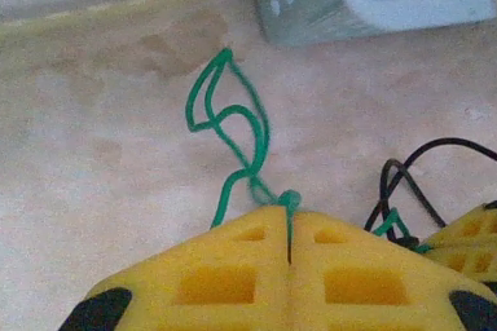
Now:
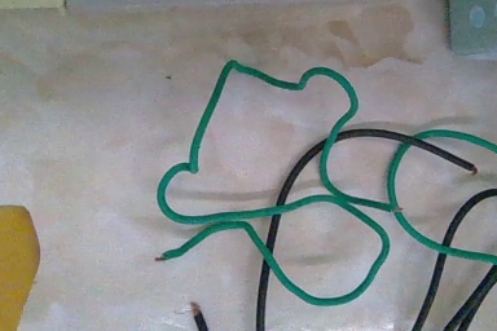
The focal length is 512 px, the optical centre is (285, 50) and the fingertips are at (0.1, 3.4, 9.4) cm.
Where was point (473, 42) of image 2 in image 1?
[278, 29]
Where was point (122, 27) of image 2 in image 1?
out of view
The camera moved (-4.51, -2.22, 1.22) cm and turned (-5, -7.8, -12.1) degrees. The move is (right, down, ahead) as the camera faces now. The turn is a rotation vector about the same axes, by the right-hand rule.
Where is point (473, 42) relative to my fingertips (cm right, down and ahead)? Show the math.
Same point in image 1: (278, 29)
Lens distortion: small
Without the rotation = (278, 29) rotated by (5, 7.8, 12.1) degrees = (357, -10)
Parallax in x = 357 - 473 = -116 px
Pixels from centre = 357 - 285 = 72 px
Depth = (focal length * move right - pixels from centre * move ahead) / parallax = (512 * (-4.51) - 72 * 1.22) / (-116) = (-2309.12 - 87.84) / (-116) = -2396.96 / (-116) = 20.7 cm
Right of the camera = (x - centre x) * depth / focal length = (473 - 285) * 20.7 / 512 = 7.6 cm
Down from the camera = (y - centre y) * depth / focal length = (42 - 50) * 20.7 / 512 = -0.3 cm
From the fingertips = (right, down, depth) - fingertips = (7.6, -0.3, 20.7) - (0.1, 3.4, 9.4) = (7.5, -3.7, 11.3) cm
Between the fingers? no
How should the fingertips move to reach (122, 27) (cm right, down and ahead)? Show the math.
Same point in image 1: out of view, so can't triangulate
Estimated depth ≈ 18.5 cm
Right of the camera = (x - centre x) * depth / focal length = (122 - 285) * 18.5 / 512 = -5.9 cm
Down from the camera = (y - centre y) * depth / focal length = (27 - 50) * 18.5 / 512 = -0.8 cm
From the fingertips = (right, down, depth) - fingertips = (-5.9, -0.8, 18.5) - (0.1, 3.4, 9.4) = (-6.0, -4.2, 9.1) cm
Between the fingers? no
